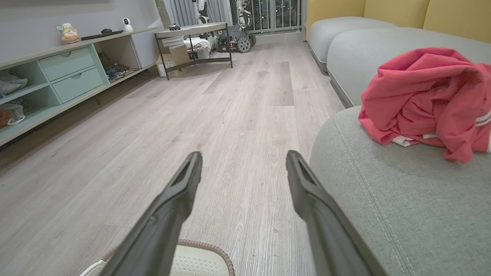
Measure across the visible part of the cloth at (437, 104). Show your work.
Actual span ≈ 14.0 cm
Edge pixels: (428, 144), (451, 49)
Span in the image = √((451 - 428)² + (144 - 49)²) = 98 px
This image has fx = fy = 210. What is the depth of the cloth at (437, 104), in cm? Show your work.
Depth = focal length × actual span / span in the image = 210 × 14.0 / 98 = 30.0 cm
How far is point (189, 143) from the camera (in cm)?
111.6
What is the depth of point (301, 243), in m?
0.589
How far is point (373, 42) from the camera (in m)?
1.061
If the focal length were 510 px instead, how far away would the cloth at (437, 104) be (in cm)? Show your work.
Depth = focal length × actual span / span in the image = 510 × 14.0 / 98 = 72.9 cm
